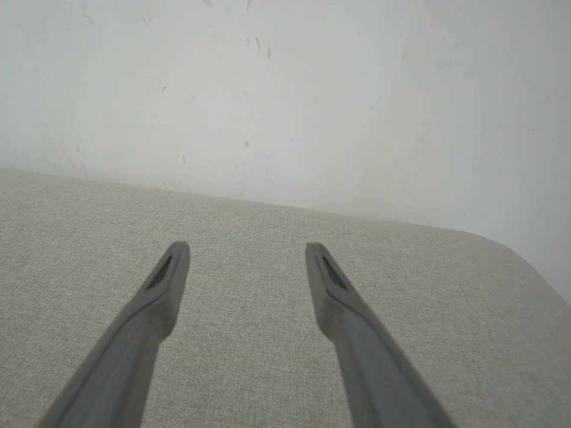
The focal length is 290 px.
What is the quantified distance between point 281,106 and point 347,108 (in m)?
0.111

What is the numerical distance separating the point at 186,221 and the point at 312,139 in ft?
0.927

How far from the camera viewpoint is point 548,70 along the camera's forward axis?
1.536 feet

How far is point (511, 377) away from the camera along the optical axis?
9.94 inches

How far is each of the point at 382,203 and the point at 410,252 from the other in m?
0.223

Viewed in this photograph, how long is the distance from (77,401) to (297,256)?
299 millimetres

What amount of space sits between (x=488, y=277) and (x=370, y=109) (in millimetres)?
304

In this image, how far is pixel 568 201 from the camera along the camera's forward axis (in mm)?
570

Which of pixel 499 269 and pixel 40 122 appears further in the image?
pixel 40 122

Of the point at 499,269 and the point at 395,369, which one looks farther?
the point at 499,269

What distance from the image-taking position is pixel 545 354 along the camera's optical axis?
282 millimetres

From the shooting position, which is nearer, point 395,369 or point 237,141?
point 395,369

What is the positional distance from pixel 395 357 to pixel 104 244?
33.1cm

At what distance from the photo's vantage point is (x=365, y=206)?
60.4cm

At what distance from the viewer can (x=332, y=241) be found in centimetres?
38.4

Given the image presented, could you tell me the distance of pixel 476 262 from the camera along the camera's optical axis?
399mm

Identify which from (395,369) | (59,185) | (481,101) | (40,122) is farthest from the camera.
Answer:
(40,122)

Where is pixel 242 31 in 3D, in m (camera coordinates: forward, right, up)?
(0.463, -0.066, 0.282)

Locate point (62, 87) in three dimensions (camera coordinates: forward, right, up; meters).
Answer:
(0.517, -0.422, 0.243)

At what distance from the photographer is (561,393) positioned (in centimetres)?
24.7

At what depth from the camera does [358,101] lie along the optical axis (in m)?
0.507

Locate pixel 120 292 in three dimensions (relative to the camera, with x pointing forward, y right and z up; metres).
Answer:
(0.252, -0.154, -0.073)

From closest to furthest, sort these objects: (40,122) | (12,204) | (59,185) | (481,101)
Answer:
1. (12,204)
2. (59,185)
3. (481,101)
4. (40,122)
